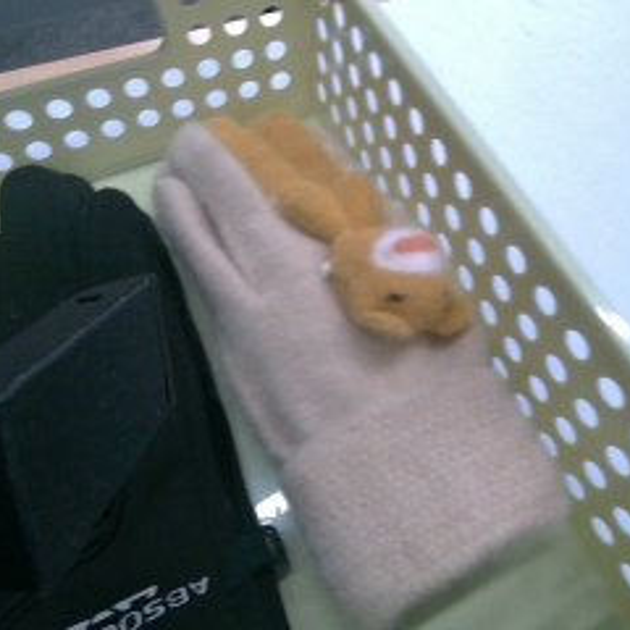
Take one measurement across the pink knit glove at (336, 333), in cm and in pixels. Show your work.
True span ≈ 14.2 cm
Opposite edges: (259, 190), (466, 573)
Span in the image = √((466 - 259)² + (573 - 190)²) = 435 px
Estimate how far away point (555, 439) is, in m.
0.178
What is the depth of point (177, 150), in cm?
22.3
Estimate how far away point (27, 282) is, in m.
0.188
